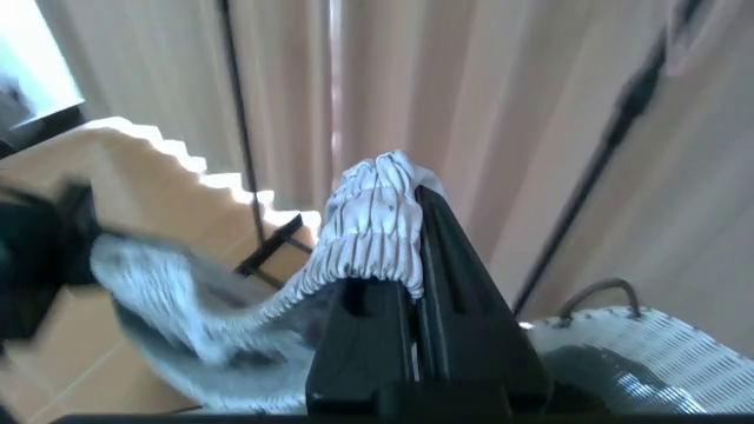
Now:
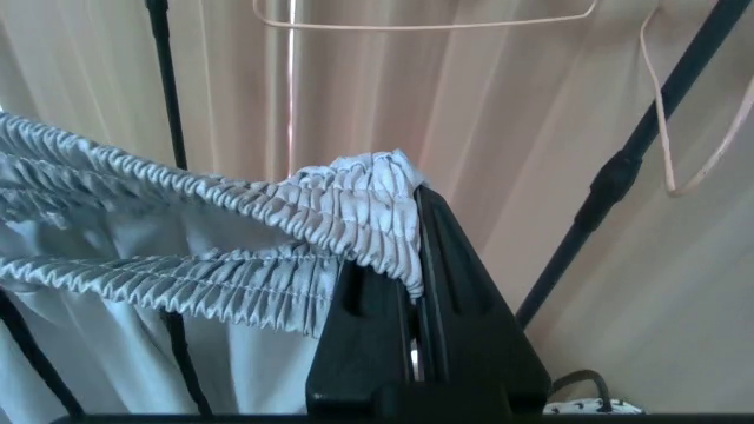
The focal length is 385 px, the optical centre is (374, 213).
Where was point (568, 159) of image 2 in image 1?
[598, 93]
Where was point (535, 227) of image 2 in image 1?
[567, 163]
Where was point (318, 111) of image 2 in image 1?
[360, 66]
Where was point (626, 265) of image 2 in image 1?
[657, 194]
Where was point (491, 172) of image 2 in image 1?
[524, 112]
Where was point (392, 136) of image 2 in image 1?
[431, 89]
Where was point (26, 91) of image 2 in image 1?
[93, 73]
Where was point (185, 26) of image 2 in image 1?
out of view
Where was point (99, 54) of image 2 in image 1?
[157, 31]
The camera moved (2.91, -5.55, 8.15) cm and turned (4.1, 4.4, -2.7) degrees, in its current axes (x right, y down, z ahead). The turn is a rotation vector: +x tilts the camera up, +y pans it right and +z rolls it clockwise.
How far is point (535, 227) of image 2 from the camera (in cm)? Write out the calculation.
Same point in image 1: (567, 163)
Lens distortion: small
With the camera's turn undone = (567, 163) rotated by (-4.1, -4.4, 2.7) degrees = (532, 200)
Shift in y = 200 - 227 = -27 px
Pixels from centre = 200 - 213 = -13 px
Depth = (focal length * move down - pixels from centre * move ahead) / shift = (385 * (-5.55) - (-13) * 8.15) / (-27) = (-2136.75 - (-105.95)) / (-27) = -2030.8 / (-27) = 75.2 cm
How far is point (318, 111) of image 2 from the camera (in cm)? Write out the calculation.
Same point in image 1: (360, 66)
Lens distortion: small
With the camera's turn undone = (360, 66) rotated by (-4.1, -4.4, 2.7) degrees = (337, 95)
Shift in x = 337 - 318 = 19 px
Pixels from centre = 337 - 374 = -37 px
Depth = (focal length * move right - pixels from centre * move ahead) / shift = (385 * 2.91 - (-37) * 8.15) / 19 = (1120.35 - (-301.55)) / 19 = 1421.9 / 19 = 74.8 cm
